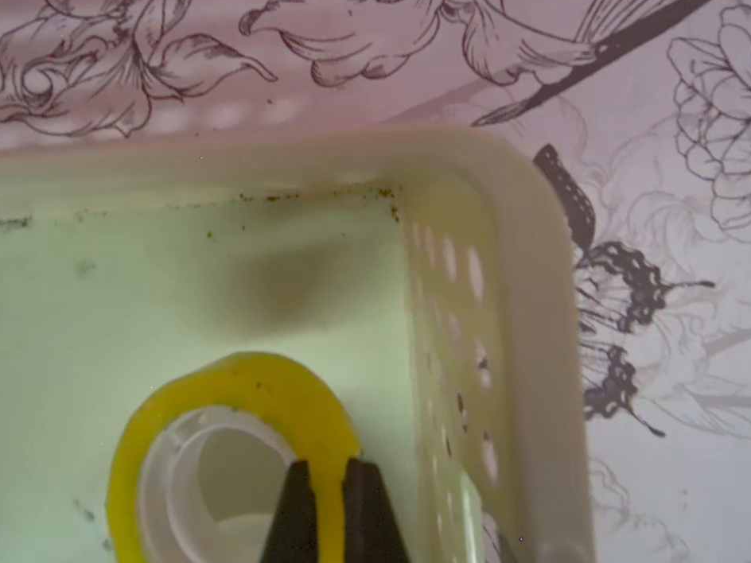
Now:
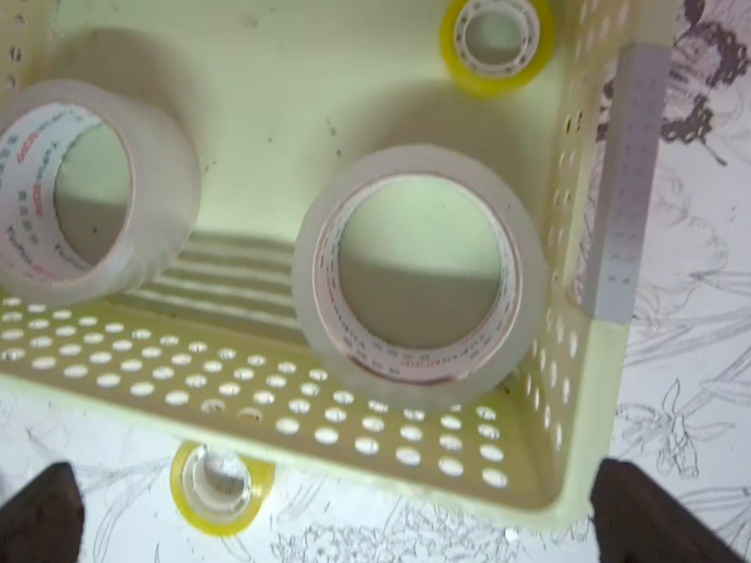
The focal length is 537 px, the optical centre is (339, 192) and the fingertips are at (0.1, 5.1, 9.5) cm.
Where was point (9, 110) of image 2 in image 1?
out of view
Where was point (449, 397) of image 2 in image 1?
out of view
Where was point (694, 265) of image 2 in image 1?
out of view
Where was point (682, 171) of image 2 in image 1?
[611, 457]
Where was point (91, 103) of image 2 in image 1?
out of view
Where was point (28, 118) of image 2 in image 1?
out of view
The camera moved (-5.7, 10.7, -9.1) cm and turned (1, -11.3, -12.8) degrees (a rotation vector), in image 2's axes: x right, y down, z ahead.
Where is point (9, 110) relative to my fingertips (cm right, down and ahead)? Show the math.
Match in image 1: out of view, so can't triangulate
Depth by eye ≈ 24.7 cm
Right of the camera ≈ -15.1 cm
Down from the camera ≈ -3.5 cm
Offset = (right, down, depth) − fingertips = (-15.1, -3.5, 24.7) − (0.1, 5.1, 9.5) = (-15.2, -8.6, 15.2) cm
Between the fingers? no
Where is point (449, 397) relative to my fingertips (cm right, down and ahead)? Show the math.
Match in image 1: out of view, so can't triangulate
Depth by eye ≈ 20.7 cm
Right of the camera ≈ 4.2 cm
Down from the camera ≈ 7.4 cm
Offset = (right, down, depth) − fingertips = (4.2, 7.4, 20.7) − (0.1, 5.1, 9.5) = (4.1, 2.3, 11.2) cm
Between the fingers? no
